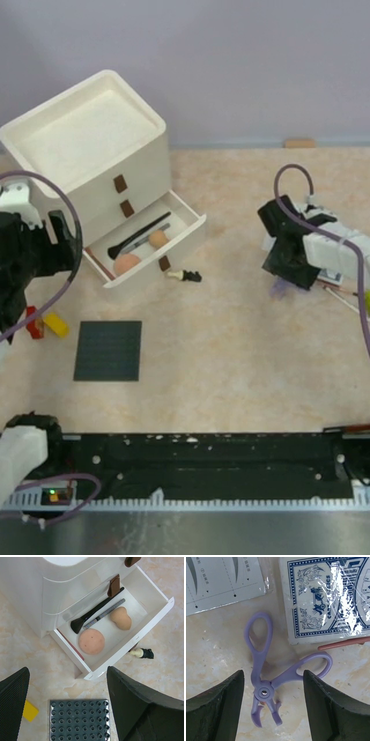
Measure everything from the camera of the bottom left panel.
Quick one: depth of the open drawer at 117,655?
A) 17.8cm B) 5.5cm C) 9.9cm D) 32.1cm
D
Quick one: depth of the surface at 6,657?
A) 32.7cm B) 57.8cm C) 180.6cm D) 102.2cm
A
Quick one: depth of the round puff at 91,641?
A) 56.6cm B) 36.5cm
B
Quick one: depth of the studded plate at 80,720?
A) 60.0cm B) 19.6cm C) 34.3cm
C
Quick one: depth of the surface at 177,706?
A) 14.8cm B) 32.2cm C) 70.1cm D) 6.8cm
D
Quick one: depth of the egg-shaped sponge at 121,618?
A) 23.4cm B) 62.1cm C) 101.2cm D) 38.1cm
D
